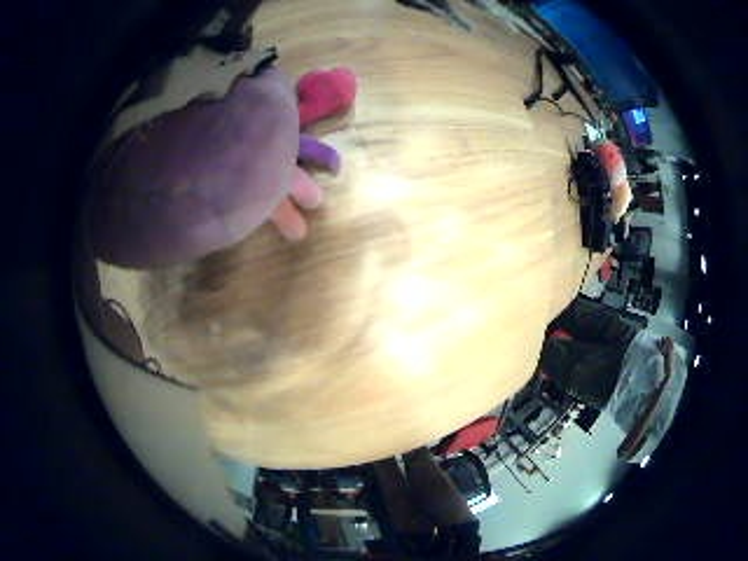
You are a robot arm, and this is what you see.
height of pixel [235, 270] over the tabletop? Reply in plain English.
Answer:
It's 0 mm up.
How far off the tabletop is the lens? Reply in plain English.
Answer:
The camera is at 93 mm.
